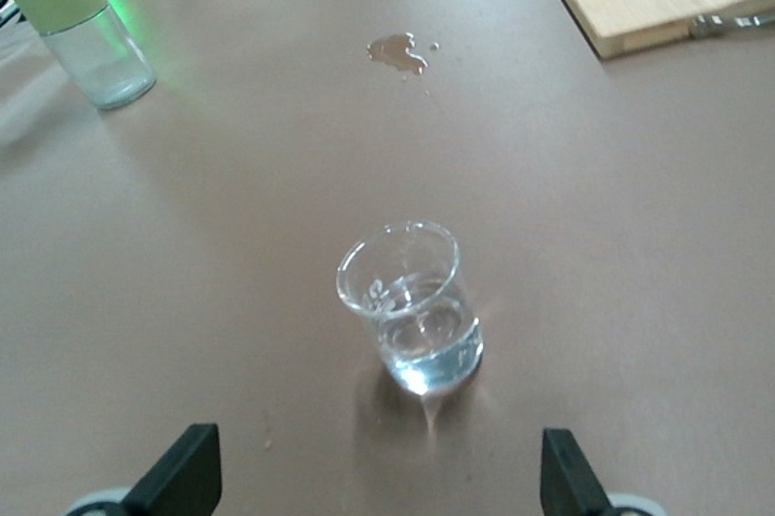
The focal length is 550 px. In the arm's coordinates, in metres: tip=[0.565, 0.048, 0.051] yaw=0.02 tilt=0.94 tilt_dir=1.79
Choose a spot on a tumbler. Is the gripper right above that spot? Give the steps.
Tumbler: pixel (411, 308)
Spot straight below the gripper: (434, 506)
Offset right in the image ≈ -0.001 m
Offset up in the image ≈ 0.071 m
Image right, in the arm's axes = (cos(yaw), sin(yaw)) = (cos(0.02), sin(0.02)) = (1.000, 0.020)
Image up, in the arm's axes = (-sin(yaw), cos(yaw)) = (-0.020, 1.000)
Move = offset right * image right + offset up * image up = -0.001 * (1.000, 0.020) + 0.071 * (-0.020, 1.000) = (-0.002, 0.071) m
Target = tip + move = (0.565, 0.048) + (-0.002, 0.071) = (0.563, 0.119) m
Distance to move = sqrt((-0.002)^2 + 0.071^2) = 0.071 m
Lined up (within 0.02 m)? 0.071 >= 0.02, so no
